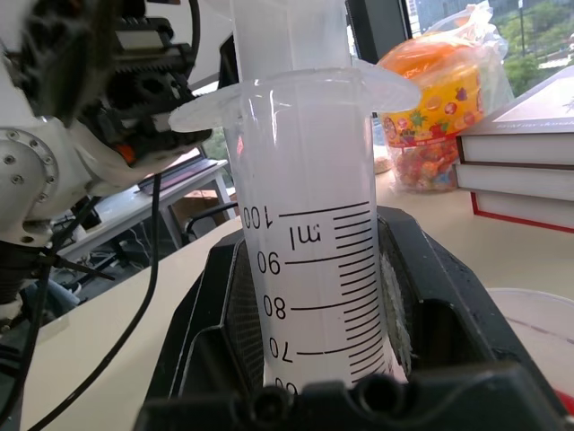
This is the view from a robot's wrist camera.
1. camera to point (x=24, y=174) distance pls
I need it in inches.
~8.3 in
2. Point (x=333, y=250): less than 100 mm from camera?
Yes
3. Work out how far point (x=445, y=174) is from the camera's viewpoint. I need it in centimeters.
~47.6 cm
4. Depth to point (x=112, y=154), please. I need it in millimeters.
~202 mm
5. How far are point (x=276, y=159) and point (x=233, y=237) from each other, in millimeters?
~23 mm
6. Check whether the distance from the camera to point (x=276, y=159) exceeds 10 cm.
No
